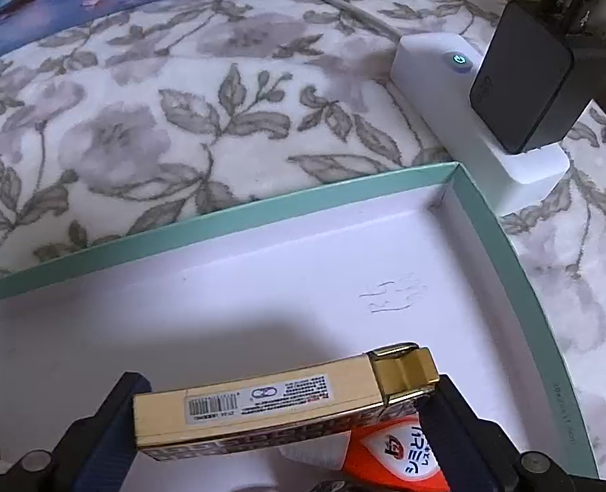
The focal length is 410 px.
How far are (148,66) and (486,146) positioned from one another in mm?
212

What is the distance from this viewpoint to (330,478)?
13.5cm

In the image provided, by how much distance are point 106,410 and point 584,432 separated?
15.9 centimetres

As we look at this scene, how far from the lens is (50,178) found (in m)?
0.20

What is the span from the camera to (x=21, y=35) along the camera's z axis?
27.2cm

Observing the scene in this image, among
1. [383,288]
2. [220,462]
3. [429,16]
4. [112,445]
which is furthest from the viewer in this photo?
[429,16]

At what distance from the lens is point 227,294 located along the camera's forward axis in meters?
0.17

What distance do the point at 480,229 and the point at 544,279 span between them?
49 millimetres

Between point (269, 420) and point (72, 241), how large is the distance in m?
0.15

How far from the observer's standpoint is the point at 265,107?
0.22m

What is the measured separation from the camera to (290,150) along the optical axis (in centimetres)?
21.1

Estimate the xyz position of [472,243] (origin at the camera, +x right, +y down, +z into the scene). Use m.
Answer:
(0.076, -0.002, 0.173)

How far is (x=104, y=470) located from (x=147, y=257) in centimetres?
10.0

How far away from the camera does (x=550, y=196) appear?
0.20 m

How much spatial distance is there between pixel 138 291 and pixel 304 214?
7.9 cm

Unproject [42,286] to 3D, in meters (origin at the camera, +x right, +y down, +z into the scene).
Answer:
(-0.113, 0.017, 0.153)

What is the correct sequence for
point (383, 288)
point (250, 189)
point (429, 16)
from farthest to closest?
point (429, 16) > point (250, 189) > point (383, 288)

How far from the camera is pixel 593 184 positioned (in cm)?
20.7

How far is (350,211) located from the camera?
17.7 cm

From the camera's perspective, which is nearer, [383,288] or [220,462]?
[220,462]

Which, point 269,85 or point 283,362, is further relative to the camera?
point 269,85

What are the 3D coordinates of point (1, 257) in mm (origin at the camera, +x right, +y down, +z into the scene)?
(-161, 4, 177)

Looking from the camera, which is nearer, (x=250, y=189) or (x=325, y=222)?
(x=325, y=222)
